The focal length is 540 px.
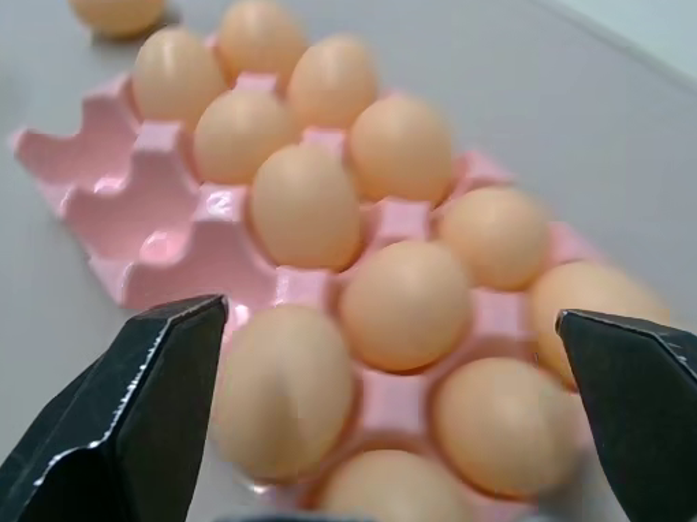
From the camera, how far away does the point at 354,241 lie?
18.8 centimetres

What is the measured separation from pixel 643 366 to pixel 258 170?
147 millimetres

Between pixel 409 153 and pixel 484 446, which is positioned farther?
pixel 409 153

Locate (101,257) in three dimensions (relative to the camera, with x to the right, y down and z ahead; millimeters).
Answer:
(-90, -1, 198)

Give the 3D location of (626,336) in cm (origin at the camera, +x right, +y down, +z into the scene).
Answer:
(4.2, 1.2, 8.1)

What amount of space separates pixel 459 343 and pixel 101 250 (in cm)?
13.4

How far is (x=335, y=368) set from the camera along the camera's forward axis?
14.3 cm

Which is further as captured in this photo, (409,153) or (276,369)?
(409,153)

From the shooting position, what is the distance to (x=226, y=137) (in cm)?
19.7

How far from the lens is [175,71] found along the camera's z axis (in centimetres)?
22.2

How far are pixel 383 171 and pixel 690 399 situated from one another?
0.143 metres

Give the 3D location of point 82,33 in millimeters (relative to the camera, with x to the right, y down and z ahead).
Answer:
(-145, -124, 300)

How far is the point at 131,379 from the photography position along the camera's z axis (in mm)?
64

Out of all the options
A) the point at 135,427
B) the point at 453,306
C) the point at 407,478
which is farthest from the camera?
the point at 453,306

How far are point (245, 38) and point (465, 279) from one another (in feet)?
0.480

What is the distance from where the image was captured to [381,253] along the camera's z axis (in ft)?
0.546

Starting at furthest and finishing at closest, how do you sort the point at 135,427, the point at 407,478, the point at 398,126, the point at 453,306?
1. the point at 398,126
2. the point at 453,306
3. the point at 407,478
4. the point at 135,427

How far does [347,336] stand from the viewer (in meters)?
0.169

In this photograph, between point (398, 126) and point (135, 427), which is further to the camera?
point (398, 126)

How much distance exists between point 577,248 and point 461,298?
0.154 feet

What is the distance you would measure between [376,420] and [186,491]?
8.4 centimetres

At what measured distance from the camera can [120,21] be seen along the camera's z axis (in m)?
0.285

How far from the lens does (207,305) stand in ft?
0.298
